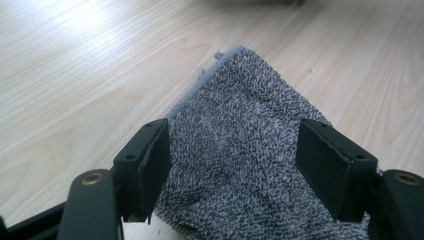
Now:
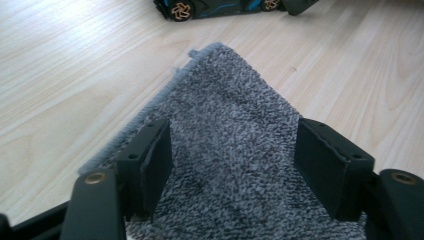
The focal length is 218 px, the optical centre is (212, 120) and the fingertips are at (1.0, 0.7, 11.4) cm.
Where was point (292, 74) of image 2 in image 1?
[307, 76]
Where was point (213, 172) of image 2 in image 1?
[240, 164]
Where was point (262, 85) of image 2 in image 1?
[283, 85]
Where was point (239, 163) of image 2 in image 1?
[265, 155]
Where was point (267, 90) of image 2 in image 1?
[288, 89]
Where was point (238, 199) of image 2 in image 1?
[266, 187]
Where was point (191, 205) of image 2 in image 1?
[220, 194]
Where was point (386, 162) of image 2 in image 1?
[400, 160]
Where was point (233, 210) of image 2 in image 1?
[261, 198]
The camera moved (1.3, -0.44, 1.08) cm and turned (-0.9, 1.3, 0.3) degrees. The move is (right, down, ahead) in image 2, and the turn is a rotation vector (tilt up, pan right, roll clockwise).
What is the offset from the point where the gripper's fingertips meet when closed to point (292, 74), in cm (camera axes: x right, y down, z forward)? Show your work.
Match in image 1: (307, 76)
Lens distortion: small
Corrected for the turn = (307, 76) rotated by (0.9, -1.3, -0.3) degrees = (301, 72)
Parallax in x = 301 − 292 = 9 px, too small to triangulate
Depth ≈ 18.3 cm
Right of the camera = (x − centre x) × depth / focal length = (292 − 212) × 18.3 / 218 = 6.7 cm
Down from the camera = (y − centre y) × depth / focal length = (74 − 120) × 18.3 / 218 = -3.9 cm
From the fingertips = (right, down, depth) − fingertips = (6.7, -3.9, 18.3) − (1.0, 0.7, 11.4) = (5.7, -4.6, 6.9) cm
Is that point where the fingertips would close? no
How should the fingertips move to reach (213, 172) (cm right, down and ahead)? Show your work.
Match in image 1: (240, 164)
Lens distortion: small
Corrected for the turn = (240, 164) rotated by (0.9, -1.3, -0.3) degrees = (235, 160)
Parallax in x = 235 − 213 = 22 px
Pixels from centre = 235 − 212 = 23 px
Depth = (focal length × move right − pixels from centre × move ahead) / parallax = (218 × 1.3 − 23 × 1.08) / 22 = (283.4 − 24.84) / 22 = 258.56 / 22 = 11.8 cm
Right of the camera = (x − centre x) × depth / focal length = (213 − 212) × 11.8 / 218 = 0.1 cm
Down from the camera = (y − centre y) × depth / focal length = (172 − 120) × 11.8 / 218 = 2.8 cm
From the fingertips = (right, down, depth) − fingertips = (0.1, 2.8, 11.8) − (1.0, 0.7, 11.4) = (-0.9, 2.1, 0.4) cm
Is that point where the fingertips would close? no
